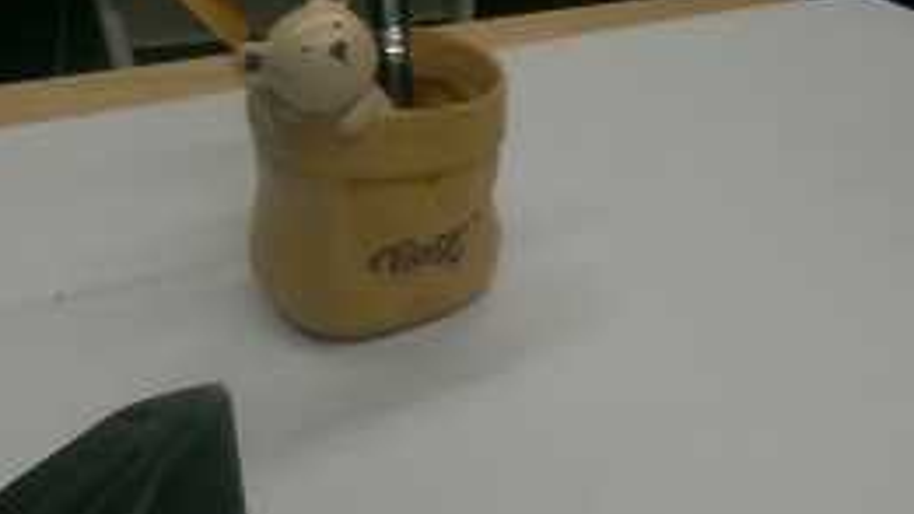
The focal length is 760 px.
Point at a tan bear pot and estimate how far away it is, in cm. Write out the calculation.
Pixel: (372, 218)
Edge pixels: (260, 183), (492, 183)
Apparent size = 492 - 260 = 232 px
Physical size ≈ 7.0 cm
Depth = focal length · physical size / apparent size = 760 · 7.0 / 232 = 22.9 cm
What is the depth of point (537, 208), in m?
0.326
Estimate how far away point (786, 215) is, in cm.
34.7
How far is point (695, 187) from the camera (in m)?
0.356
